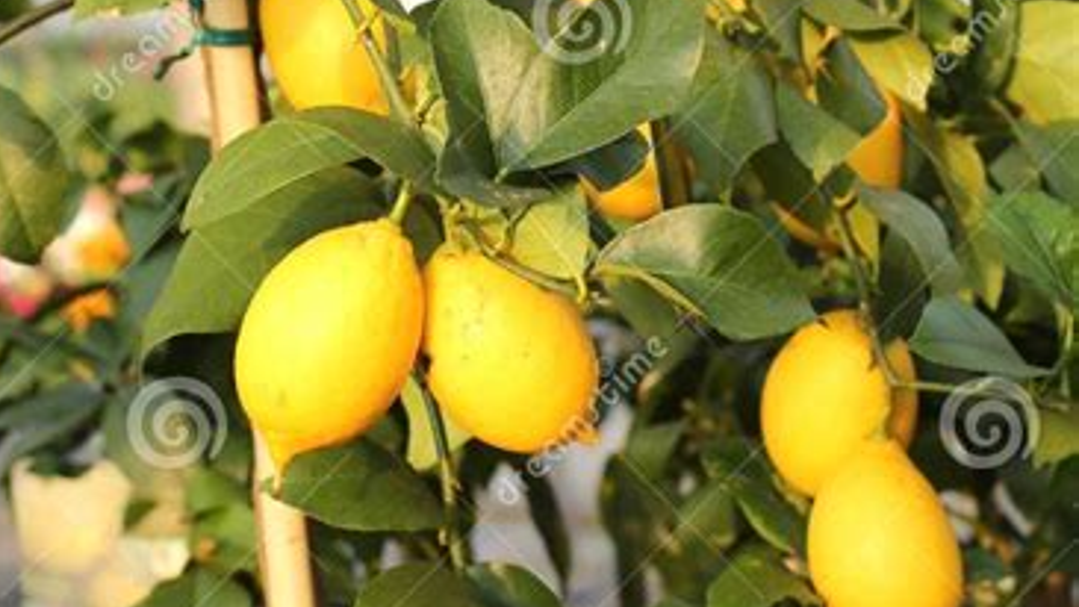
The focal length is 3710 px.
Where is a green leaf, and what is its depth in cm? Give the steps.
Pixel: (302, 157)
Edge pixels: (196, 187), (423, 137)
Apparent size = sqrt((423 - 196)**2 + (187 - 137)**2) = 232 px
True size ~ 6.7 cm
Distance from the camera = focal length * true size / apparent size = 3710 * 6.7 / 232 = 107.1 cm
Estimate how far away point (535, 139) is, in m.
1.071
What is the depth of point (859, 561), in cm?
119.6
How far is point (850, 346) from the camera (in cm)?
124.9
